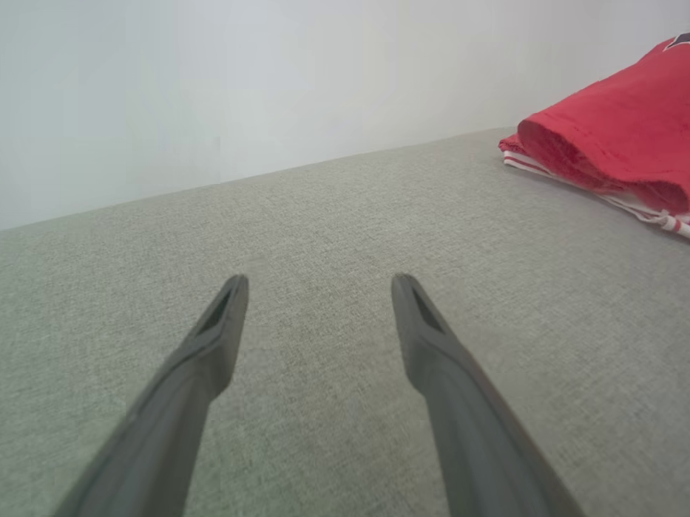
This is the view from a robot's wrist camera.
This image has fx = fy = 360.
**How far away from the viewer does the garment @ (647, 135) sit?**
The depth is 278 millimeters.

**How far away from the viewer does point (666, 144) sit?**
The depth is 274 millimeters.

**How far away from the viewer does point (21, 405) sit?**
The depth is 116 millimeters.

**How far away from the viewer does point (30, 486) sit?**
The depth is 96 millimeters.

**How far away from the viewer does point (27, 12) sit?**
The depth is 315 millimeters.

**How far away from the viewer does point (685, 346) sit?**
The depth is 172 millimeters.

